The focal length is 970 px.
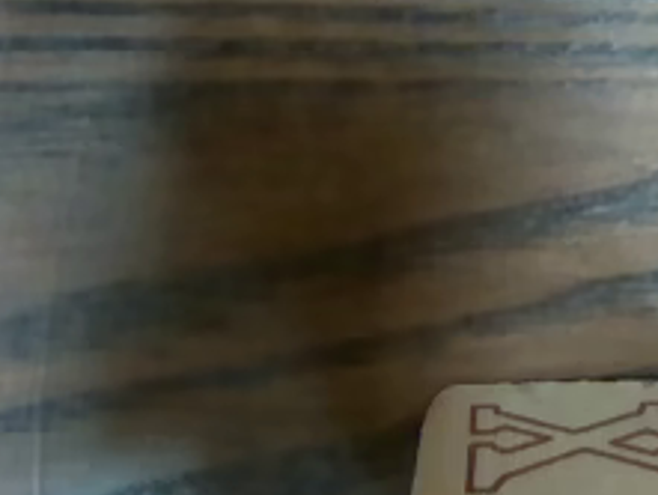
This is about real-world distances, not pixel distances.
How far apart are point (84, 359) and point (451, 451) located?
0.04 meters

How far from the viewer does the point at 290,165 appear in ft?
0.32

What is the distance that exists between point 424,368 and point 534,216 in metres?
0.02

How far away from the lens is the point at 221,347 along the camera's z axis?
10.3 cm

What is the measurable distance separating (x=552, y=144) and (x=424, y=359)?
2.6cm

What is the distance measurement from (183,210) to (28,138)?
1.5 cm

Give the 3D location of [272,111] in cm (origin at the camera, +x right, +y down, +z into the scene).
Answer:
(-0.5, -1.3, 9.7)

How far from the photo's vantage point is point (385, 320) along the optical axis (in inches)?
4.00

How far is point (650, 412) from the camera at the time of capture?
9.1 centimetres

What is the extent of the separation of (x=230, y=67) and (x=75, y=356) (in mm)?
33

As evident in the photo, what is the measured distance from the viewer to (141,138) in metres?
0.10

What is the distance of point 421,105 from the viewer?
0.10 meters

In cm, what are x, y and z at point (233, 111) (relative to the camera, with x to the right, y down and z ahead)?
(-0.8, -1.3, 9.7)

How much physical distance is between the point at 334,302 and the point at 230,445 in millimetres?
19

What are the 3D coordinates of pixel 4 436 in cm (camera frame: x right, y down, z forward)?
(-3.1, 1.9, 10.6)

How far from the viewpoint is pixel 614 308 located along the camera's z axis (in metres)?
0.10

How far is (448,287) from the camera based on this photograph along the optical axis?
0.10 meters

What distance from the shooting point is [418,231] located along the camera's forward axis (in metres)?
0.10
